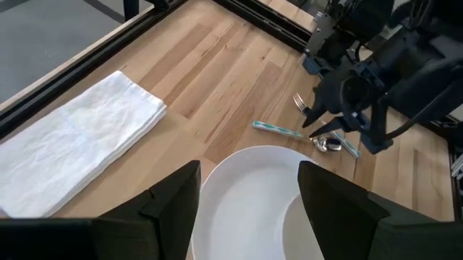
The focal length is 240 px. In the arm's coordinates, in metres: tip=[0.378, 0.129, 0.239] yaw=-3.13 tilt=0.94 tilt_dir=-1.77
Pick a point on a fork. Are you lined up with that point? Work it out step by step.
Fork: pixel (298, 101)
Where the gripper would land if lowered vertically: (192, 241)
Error right in the picture ≈ 0.202 m
Error up in the picture ≈ 0.284 m
Picture right, in the arm's axes = (cos(yaw), sin(yaw)) = (cos(-3.13), sin(-3.13)) = (-1.000, -0.012)
Picture up, in the arm's axes = (-sin(yaw), cos(yaw)) = (0.012, -1.000)
Move = error right × picture right + error up × picture up = 0.202 × (-1.000, -0.012) + 0.284 × (0.012, -1.000) = (-0.199, -0.286) m
New position = tip + move = (0.378, 0.129) + (-0.199, -0.286) = (0.179, -0.157) m
Length of the move = √((-0.199)² + (-0.286)²) = 0.348 m
Lined up (within 0.02 m)? 0.348 ≥ 0.02, so no
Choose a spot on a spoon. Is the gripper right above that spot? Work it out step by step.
Spoon: pixel (300, 135)
Where the gripper would land if lowered vertically: (192, 241)
Error right in the picture ≈ 0.193 m
Error up in the picture ≈ 0.196 m
Picture right, in the arm's axes = (cos(yaw), sin(yaw)) = (cos(-3.13), sin(-3.13)) = (-1.000, -0.012)
Picture up, in the arm's axes = (-sin(yaw), cos(yaw)) = (0.012, -1.000)
Move = error right × picture right + error up × picture up = 0.193 × (-1.000, -0.012) + 0.196 × (0.012, -1.000) = (-0.191, -0.198) m
New position = tip + move = (0.378, 0.129) + (-0.191, -0.198) = (0.187, -0.069) m
Length of the move = √((-0.191)² + (-0.198)²) = 0.275 m
Lined up (within 0.02 m)? 0.275 ≥ 0.02, so no
